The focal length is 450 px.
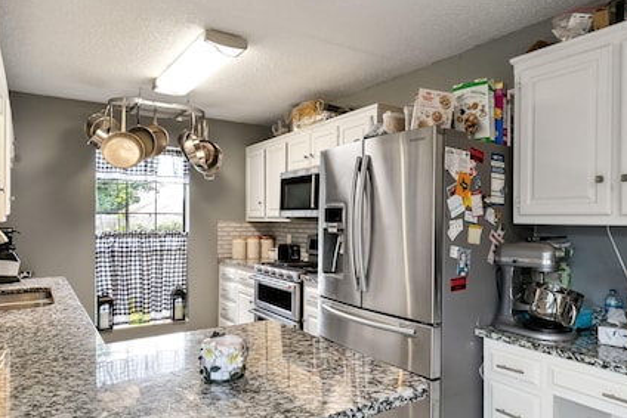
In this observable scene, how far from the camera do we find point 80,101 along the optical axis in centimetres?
432

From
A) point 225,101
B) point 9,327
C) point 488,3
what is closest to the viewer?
point 9,327

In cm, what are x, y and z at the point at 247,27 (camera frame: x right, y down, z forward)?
(-38, -106, 266)

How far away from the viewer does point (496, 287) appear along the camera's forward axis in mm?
2351

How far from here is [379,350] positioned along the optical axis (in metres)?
2.42

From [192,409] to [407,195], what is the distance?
1540 mm

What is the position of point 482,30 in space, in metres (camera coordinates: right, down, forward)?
(1.00, -1.05, 2.68)

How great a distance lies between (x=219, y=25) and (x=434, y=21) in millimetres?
1222

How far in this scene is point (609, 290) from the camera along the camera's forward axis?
7.27 ft

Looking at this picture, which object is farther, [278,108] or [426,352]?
[278,108]

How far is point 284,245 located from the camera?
448 cm

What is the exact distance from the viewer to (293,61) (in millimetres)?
3227

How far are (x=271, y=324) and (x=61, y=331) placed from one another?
0.87 metres

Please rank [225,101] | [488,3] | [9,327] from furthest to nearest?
[225,101]
[488,3]
[9,327]

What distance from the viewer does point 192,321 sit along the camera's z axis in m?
4.85

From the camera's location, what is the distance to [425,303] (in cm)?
217

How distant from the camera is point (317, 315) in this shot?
3.29 metres

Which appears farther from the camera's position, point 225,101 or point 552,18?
point 225,101

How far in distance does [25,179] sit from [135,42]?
204 cm

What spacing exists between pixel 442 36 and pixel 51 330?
8.54 feet

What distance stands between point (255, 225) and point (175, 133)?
134cm

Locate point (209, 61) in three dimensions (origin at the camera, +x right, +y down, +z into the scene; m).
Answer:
(-0.71, -1.00, 3.11)

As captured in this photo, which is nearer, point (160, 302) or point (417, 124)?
point (417, 124)
